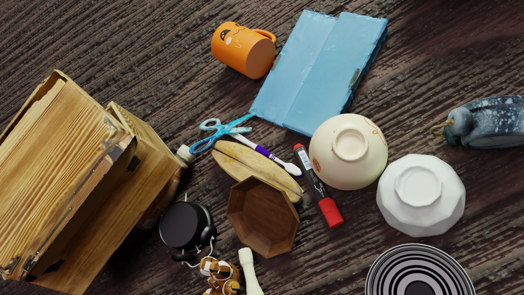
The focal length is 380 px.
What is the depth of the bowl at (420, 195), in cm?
50.5
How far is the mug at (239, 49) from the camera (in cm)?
70.9
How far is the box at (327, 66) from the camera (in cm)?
65.2
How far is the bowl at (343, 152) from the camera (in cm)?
54.0
